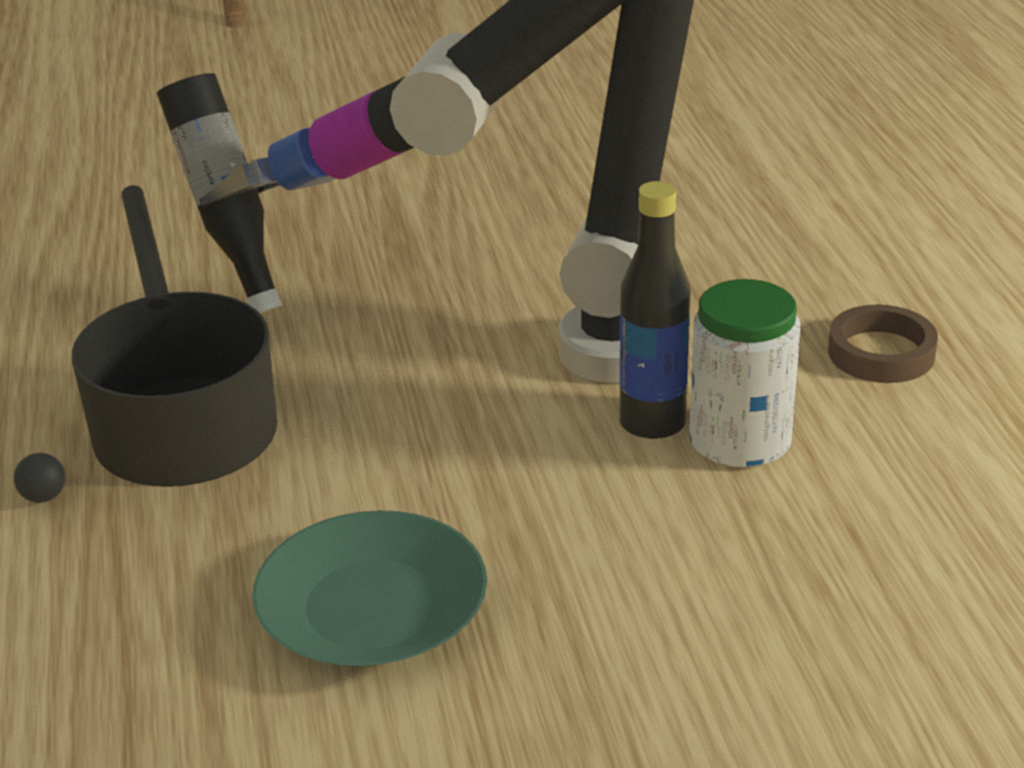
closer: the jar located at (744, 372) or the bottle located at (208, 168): the jar
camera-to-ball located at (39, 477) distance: 1.43 meters
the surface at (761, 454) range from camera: 1.46 meters
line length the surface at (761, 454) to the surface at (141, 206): 0.64 meters
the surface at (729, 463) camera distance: 1.46 meters
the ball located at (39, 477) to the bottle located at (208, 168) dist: 0.36 meters
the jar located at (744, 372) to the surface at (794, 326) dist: 0.06 meters
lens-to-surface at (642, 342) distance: 1.45 meters
